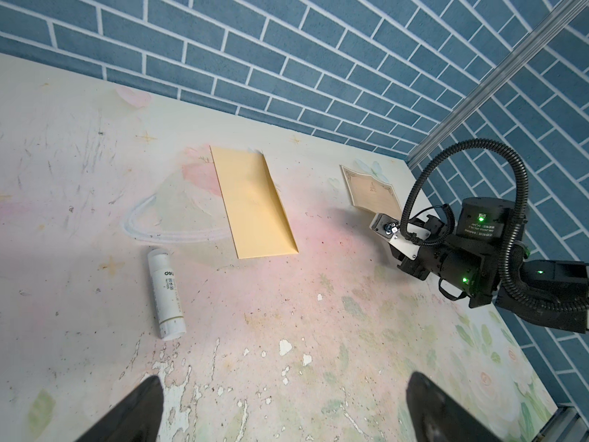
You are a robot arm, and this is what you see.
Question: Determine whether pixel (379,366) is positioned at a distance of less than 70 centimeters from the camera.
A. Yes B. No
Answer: A

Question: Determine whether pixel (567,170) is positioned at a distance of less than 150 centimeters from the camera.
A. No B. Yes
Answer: B

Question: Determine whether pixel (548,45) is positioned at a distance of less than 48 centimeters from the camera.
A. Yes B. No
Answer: B

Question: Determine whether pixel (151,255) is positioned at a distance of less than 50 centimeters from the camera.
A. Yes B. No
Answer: A

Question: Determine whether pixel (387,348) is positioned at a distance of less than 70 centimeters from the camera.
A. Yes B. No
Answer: A

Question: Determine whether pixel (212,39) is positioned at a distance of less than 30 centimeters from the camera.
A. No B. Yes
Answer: A

